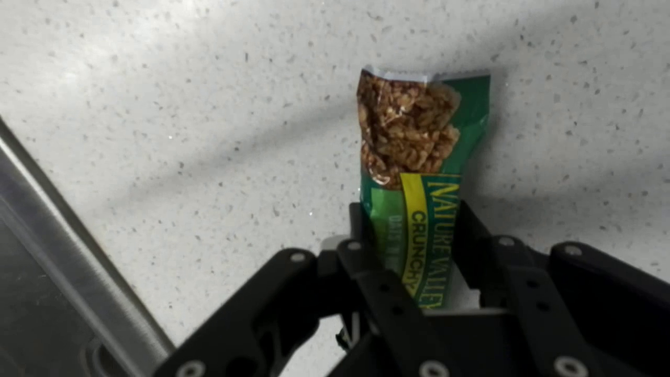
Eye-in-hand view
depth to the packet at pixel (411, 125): 137 mm
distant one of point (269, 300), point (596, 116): Point (596, 116)
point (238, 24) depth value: 163 mm
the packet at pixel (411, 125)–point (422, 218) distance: 36 mm
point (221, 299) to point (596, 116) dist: 208 mm
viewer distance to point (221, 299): 221 mm
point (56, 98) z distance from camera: 186 mm
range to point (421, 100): 134 mm
